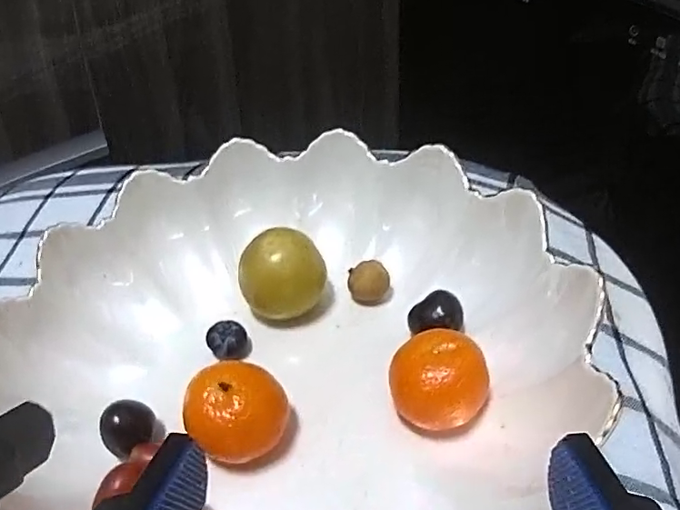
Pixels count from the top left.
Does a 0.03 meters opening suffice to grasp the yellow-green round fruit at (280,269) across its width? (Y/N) N.
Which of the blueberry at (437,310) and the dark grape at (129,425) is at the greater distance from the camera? I'd go with the blueberry.
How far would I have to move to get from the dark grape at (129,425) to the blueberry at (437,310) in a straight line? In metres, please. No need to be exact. Looks like 0.16 meters.
